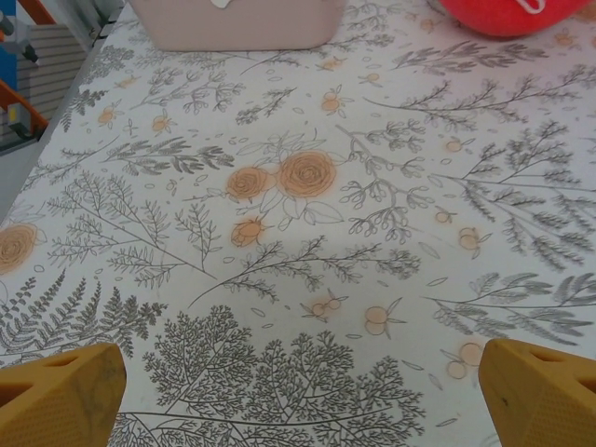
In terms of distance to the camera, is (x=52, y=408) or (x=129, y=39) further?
(x=129, y=39)

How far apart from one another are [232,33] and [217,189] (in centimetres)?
15.0

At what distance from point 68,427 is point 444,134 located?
0.25 m

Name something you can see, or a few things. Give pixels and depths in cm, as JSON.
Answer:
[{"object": "white tissue box", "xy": [237, 22], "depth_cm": 30.1}, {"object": "red-orange fish toy", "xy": [521, 14], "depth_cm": 23.9}, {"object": "bare floral tablecloth", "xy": [307, 261], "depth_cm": 21.4}]

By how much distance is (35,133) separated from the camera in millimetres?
390

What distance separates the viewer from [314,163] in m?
0.25

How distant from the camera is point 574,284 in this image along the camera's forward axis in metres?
0.18

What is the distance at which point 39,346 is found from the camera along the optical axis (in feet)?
0.71

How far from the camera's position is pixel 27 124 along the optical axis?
15.05 inches

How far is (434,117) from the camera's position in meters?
0.25

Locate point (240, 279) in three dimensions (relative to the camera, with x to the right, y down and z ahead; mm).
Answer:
(-31, 33, 215)

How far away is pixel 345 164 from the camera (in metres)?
0.24

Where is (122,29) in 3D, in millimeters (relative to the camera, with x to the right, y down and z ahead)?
(-185, -210, 392)

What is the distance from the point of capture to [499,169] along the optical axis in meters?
0.22

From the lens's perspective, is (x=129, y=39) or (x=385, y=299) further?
(x=129, y=39)

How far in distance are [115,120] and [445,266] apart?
285 millimetres

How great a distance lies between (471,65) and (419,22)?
0.227ft

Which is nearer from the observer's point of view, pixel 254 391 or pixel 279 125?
pixel 254 391
